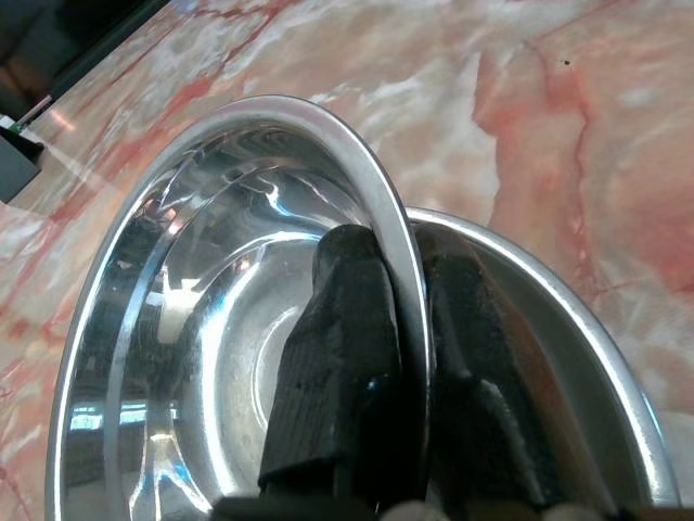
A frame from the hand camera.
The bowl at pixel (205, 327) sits 16.8 cm from the camera.
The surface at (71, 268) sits 37.1 cm from the camera.
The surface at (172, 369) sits 16.7 cm from the camera.
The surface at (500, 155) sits 19.7 cm from the camera.
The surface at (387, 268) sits 7.3 cm from the camera.
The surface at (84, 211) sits 43.0 cm from the camera.
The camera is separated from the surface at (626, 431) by 10.9 cm.
